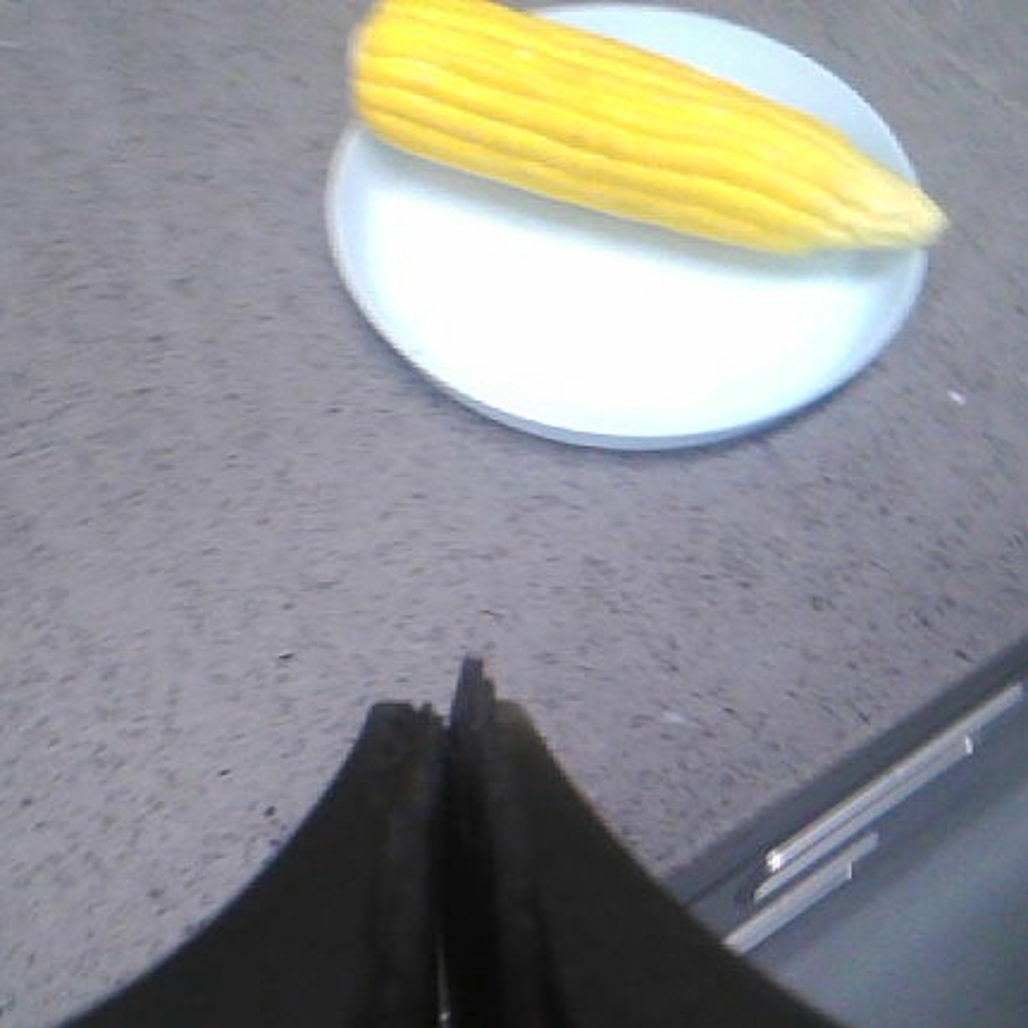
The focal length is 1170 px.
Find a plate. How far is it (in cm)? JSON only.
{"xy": [585, 327], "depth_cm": 36.1}
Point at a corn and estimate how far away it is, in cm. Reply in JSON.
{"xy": [528, 101], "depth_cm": 34.6}
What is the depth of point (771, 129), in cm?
34.0
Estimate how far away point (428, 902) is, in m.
0.08
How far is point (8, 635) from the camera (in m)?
0.32
